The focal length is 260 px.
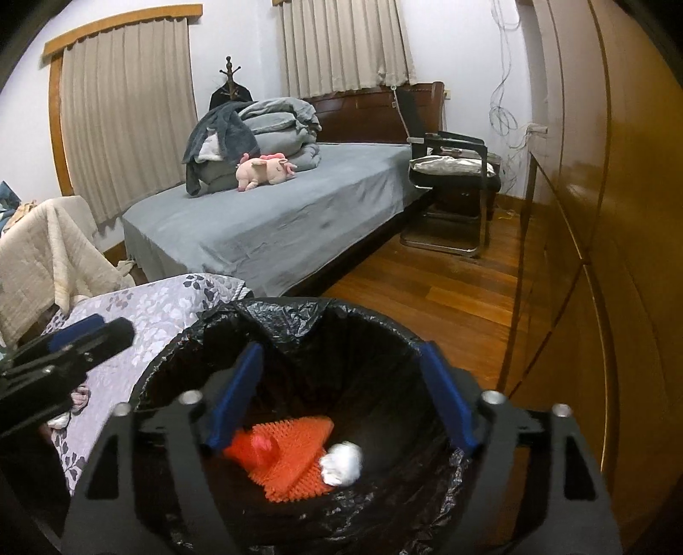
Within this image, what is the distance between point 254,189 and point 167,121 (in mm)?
1930

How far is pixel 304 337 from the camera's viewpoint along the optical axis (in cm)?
30.6

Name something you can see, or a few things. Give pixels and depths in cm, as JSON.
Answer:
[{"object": "black bin liner", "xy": [265, 316], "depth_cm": 30.7}, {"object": "white crumpled wad", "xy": [342, 463], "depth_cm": 24.8}]

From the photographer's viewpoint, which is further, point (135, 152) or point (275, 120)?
point (135, 152)

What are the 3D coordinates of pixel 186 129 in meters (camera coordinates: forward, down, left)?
(2.061, -1.588, 1.642)

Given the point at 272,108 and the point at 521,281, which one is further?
the point at 272,108

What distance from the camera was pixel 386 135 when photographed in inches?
82.77

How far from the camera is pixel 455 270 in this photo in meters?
1.26

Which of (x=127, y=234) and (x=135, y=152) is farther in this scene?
(x=135, y=152)

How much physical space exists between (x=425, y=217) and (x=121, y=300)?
5.875 ft

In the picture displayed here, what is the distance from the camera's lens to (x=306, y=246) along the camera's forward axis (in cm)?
101.2

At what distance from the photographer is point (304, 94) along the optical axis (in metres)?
2.29

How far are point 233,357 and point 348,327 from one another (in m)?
0.15

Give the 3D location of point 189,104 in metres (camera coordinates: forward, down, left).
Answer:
(1.956, -1.854, 1.620)

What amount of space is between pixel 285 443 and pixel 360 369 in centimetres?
14.7

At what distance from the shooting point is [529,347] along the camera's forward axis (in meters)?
0.48

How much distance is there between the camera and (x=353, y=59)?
1812mm

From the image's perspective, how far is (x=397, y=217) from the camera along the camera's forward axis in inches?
61.72
